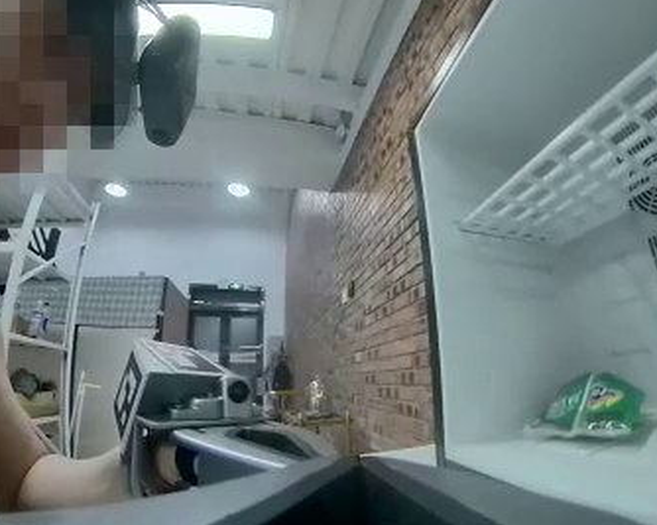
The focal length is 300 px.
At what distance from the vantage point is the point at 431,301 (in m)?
0.311

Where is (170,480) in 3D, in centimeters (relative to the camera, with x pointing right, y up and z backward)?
(-11.4, -14.5, -16.3)

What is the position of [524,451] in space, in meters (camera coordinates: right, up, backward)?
(0.179, -0.172, -0.206)

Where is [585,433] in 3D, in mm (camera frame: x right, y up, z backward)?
(227, -147, -181)

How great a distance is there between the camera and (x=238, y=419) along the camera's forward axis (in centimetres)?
20.8

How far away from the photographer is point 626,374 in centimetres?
20.9

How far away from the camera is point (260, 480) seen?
0.076 m

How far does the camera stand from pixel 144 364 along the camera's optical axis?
193 mm

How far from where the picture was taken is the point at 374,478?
0.085 m

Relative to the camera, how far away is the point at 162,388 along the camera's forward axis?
19.2 centimetres

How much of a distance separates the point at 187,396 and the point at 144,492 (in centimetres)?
7.8

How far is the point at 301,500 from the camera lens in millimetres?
67

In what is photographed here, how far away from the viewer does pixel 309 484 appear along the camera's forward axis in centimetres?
7.6
